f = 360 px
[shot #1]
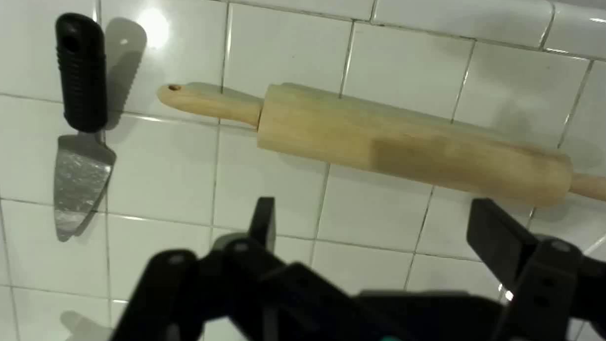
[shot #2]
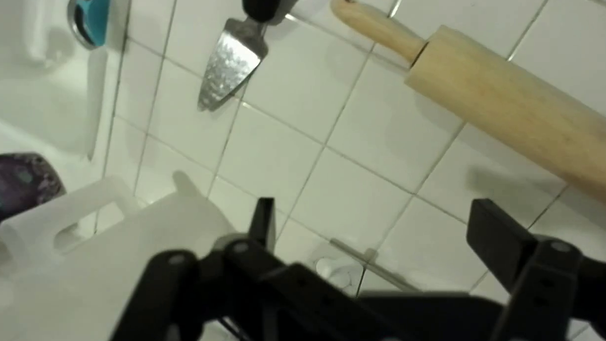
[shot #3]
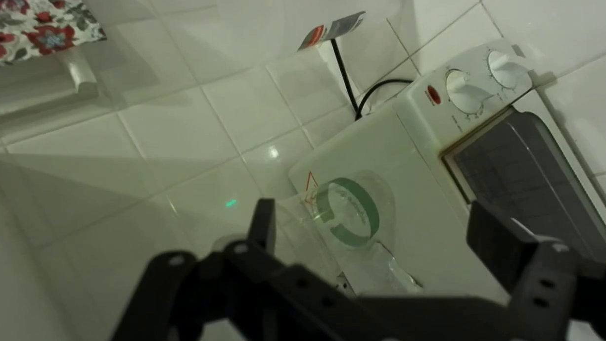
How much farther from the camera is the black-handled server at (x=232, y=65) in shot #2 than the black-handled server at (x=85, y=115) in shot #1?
8.4 centimeters
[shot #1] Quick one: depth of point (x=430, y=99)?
35.3 centimeters
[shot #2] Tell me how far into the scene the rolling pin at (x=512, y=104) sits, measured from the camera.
28.4 centimeters
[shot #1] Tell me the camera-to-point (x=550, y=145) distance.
36.9 centimeters
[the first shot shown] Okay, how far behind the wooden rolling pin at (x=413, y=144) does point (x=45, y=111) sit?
5.6 centimeters
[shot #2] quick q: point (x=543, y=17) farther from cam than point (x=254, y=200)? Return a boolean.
false
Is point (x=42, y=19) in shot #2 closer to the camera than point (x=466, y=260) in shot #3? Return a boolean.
false
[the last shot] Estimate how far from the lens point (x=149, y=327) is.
8.3 centimeters
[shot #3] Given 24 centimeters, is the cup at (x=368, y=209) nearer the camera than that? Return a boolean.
false
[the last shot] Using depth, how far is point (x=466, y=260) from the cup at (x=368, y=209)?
10.1 centimeters
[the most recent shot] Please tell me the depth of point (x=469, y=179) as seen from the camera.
29.1 centimeters
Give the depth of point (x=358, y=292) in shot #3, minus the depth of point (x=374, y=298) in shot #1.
34.6 centimeters
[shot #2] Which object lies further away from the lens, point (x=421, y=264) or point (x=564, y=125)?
point (x=421, y=264)
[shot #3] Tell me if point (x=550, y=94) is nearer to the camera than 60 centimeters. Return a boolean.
true
